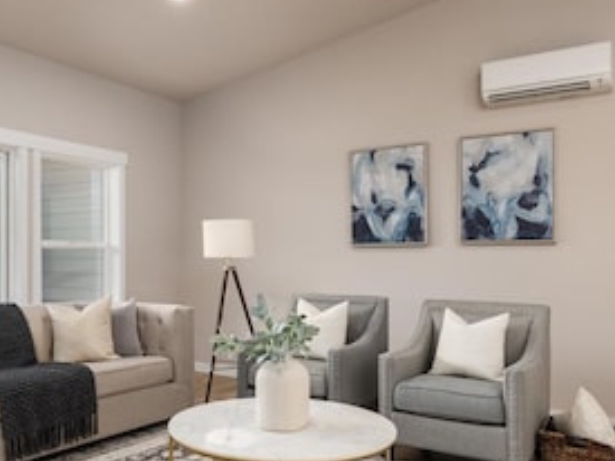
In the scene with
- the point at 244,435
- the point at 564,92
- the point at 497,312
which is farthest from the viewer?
the point at 564,92

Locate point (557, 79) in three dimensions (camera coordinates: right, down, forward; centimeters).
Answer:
(153, -93, 428)

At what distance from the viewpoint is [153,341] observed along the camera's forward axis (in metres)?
4.06

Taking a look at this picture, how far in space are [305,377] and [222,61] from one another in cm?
349

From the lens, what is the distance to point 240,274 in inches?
222

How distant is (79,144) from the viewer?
16.3ft

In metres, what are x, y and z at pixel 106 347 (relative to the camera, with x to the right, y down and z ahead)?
(-1.25, 0.72, 3.76)

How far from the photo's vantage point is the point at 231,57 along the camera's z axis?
17.3 feet

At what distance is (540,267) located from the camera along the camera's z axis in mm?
4456

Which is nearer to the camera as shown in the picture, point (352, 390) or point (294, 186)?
point (352, 390)

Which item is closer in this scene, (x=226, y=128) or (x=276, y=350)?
(x=276, y=350)

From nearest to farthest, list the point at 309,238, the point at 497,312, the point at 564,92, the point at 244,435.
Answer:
1. the point at 244,435
2. the point at 497,312
3. the point at 564,92
4. the point at 309,238

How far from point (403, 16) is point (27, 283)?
11.3 ft

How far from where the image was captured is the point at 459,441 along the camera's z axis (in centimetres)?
313

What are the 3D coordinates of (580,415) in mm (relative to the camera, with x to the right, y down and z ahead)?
(1251, 873, 3126)

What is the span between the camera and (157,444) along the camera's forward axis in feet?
11.6

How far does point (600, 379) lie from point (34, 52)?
177 inches

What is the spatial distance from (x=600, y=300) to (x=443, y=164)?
1360mm

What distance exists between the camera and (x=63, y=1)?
3.97 meters

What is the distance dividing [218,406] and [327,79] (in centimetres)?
326

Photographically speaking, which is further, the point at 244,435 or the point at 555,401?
the point at 555,401

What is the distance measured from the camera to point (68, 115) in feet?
16.0

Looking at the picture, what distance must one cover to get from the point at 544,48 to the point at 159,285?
3.58m
